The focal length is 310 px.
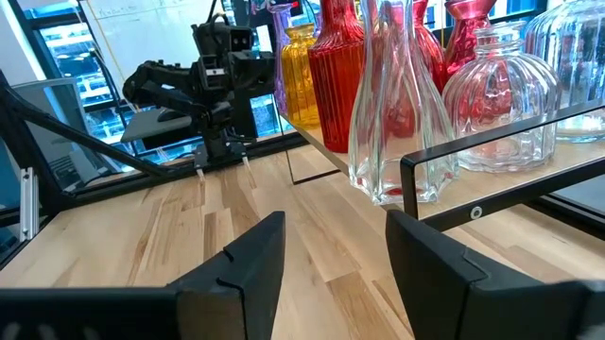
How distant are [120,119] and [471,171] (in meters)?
3.702

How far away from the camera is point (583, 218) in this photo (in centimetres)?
33.4

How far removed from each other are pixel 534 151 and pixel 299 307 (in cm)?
24.2

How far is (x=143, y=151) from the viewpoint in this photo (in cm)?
106.1

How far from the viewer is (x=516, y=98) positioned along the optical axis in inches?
6.76

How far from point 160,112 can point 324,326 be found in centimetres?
126.9

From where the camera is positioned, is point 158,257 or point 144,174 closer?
point 158,257

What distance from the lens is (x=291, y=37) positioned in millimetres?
344

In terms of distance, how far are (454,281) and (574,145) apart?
7.50 inches

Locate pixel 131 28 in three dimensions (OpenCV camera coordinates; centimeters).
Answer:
(-169.0, -137.1, 292.7)

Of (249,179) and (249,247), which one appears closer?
(249,247)

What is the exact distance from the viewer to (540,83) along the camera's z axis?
0.174 meters

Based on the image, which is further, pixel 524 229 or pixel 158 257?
pixel 158 257

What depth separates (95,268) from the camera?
1.444 feet

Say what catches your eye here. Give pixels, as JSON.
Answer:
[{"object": "clear vases", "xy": [397, 104]}]

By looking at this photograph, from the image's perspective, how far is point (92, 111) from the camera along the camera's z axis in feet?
10.293

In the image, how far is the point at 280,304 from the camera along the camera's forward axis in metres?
0.315

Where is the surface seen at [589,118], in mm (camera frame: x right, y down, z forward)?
(175, -33, 189)
